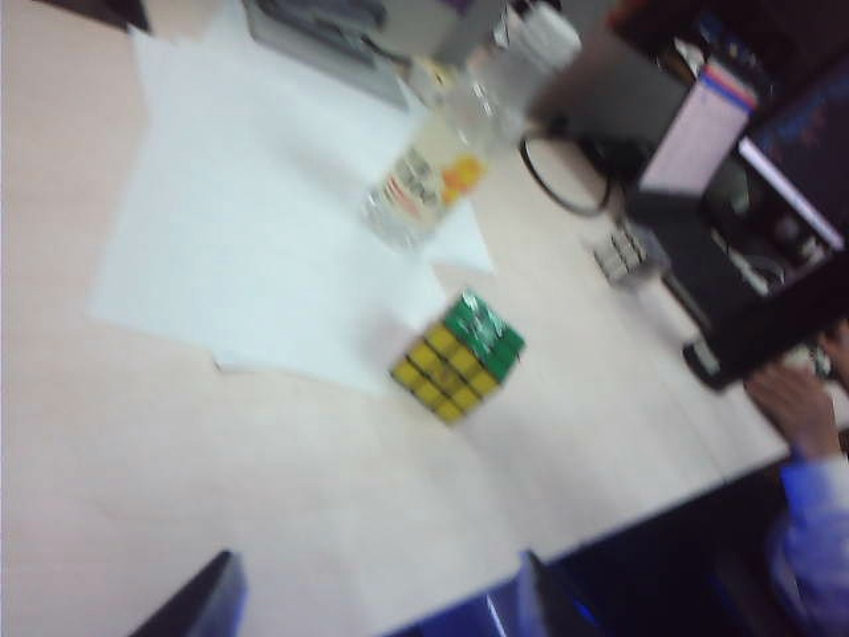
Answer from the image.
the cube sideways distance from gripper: right 2.6 cm
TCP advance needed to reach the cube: 24.9 cm
